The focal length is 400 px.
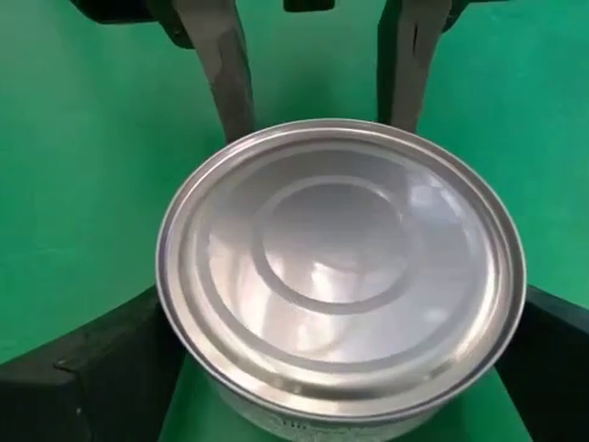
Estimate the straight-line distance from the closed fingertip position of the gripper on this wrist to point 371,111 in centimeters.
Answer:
9.8

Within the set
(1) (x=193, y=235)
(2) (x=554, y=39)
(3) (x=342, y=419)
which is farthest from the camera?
(2) (x=554, y=39)

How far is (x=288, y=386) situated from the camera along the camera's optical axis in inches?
2.82

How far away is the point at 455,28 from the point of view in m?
0.23

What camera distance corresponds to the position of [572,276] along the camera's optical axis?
0.12 meters

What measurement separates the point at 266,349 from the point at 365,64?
0.551 feet

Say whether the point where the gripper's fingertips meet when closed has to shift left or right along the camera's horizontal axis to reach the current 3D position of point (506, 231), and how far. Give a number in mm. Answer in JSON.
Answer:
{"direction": "right", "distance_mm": 36}

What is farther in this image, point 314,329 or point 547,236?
point 547,236

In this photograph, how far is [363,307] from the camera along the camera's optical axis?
0.261ft

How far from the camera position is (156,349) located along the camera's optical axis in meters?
0.08

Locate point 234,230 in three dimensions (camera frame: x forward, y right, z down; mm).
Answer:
(90, -13, 2)

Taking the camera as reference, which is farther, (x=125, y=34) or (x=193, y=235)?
(x=125, y=34)

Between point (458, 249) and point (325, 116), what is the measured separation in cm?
10.5

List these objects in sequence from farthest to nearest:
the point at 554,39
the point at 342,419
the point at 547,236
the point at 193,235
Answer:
the point at 554,39 → the point at 547,236 → the point at 193,235 → the point at 342,419

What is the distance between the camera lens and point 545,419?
3.08 inches

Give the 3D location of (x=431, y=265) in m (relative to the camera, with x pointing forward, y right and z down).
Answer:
(0.084, 0.029, 0.010)

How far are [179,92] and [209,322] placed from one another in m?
0.15

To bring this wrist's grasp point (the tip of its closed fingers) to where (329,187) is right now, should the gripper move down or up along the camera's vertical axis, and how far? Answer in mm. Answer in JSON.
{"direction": "up", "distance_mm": 27}

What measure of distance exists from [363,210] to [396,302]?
0.076 feet

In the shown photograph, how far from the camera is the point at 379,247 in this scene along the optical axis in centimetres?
8.7

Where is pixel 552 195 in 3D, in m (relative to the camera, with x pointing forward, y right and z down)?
(0.143, 0.094, -0.009)

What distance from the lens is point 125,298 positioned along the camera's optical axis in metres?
0.12

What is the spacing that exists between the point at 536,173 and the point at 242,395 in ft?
0.45

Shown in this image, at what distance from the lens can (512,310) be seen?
3.09 inches

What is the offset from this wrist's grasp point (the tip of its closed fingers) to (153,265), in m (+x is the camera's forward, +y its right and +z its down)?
(0.019, -0.056, -0.004)

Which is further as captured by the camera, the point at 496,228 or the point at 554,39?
the point at 554,39

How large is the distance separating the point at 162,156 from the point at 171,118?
1.03 inches
